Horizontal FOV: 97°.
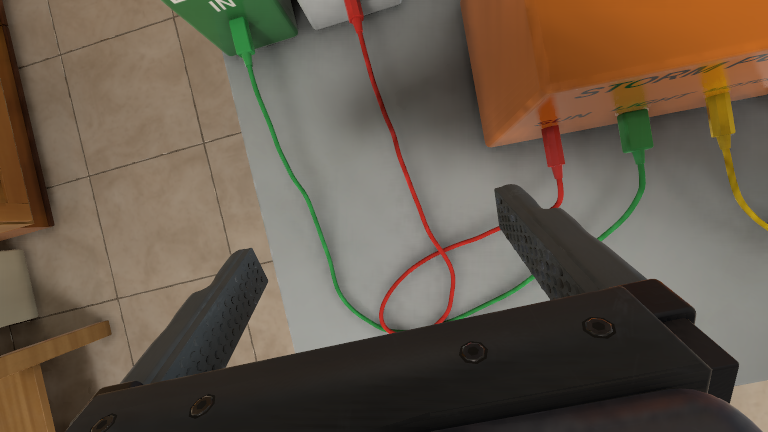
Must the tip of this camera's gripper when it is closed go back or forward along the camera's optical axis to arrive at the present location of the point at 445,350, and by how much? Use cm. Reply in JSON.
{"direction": "back", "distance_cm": 9.6}

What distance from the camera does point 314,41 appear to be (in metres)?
0.332

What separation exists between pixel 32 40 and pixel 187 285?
1.075 meters

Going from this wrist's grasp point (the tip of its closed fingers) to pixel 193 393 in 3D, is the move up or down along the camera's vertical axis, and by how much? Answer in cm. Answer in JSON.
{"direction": "down", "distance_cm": 2.5}

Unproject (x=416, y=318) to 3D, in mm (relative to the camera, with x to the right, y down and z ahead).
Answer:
(31, 98, 325)

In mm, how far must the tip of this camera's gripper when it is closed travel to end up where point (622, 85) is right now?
153

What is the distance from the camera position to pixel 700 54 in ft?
0.529

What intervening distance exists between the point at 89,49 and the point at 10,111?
1.143 ft

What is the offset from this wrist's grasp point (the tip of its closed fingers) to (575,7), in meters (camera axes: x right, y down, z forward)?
(0.098, -0.111, 0.010)

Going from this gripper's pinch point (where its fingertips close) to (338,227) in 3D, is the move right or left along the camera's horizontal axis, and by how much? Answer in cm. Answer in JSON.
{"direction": "left", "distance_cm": 4.0}

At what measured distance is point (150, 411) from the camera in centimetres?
6.5

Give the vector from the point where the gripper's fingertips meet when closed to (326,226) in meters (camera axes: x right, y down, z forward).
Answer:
(-0.052, 0.001, 0.177)

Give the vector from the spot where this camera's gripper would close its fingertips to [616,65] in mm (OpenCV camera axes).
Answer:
(117, -82, 9)

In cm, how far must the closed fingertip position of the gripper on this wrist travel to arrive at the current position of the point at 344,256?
18.1

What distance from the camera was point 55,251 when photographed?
125.3cm

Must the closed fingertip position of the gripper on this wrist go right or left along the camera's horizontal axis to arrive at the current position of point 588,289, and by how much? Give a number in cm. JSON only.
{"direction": "right", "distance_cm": 5.3}

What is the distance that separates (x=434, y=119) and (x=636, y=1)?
175mm

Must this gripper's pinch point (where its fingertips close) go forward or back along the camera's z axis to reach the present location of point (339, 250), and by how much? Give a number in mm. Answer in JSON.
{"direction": "forward", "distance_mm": 176}

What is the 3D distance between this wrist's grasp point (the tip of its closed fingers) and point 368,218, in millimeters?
173

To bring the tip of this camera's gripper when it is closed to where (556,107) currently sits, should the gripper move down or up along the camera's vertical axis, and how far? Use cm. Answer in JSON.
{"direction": "up", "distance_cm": 7.4}
